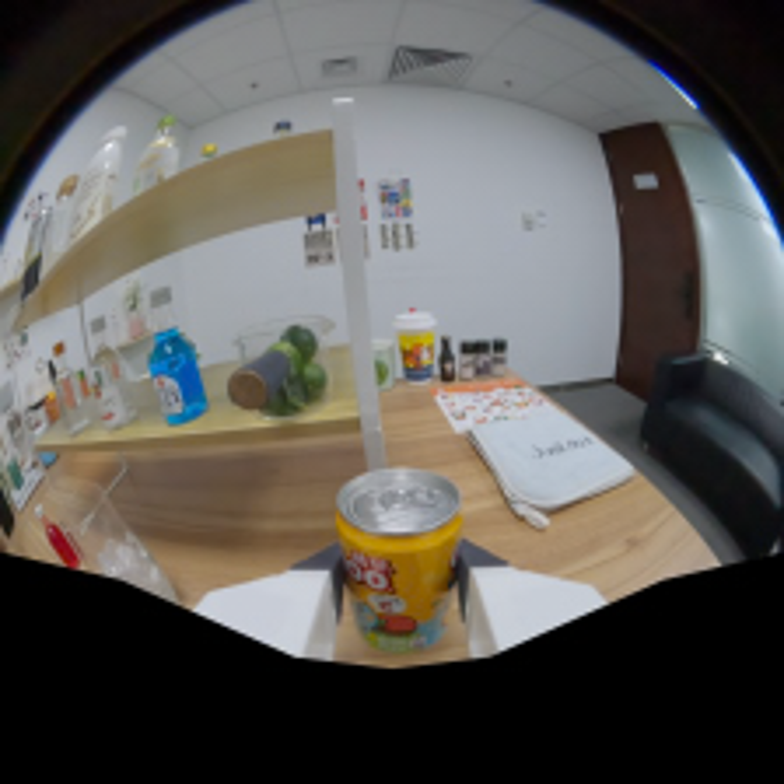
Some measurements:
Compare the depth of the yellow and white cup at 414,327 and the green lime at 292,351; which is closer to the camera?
the green lime
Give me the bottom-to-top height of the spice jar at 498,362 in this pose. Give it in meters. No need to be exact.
roughly 0.08m
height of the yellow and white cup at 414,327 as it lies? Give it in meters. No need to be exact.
roughly 0.15m
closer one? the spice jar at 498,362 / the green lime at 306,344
the green lime
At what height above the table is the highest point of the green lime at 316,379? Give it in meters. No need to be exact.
roughly 0.19m
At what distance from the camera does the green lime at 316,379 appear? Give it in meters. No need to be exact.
roughly 0.18m
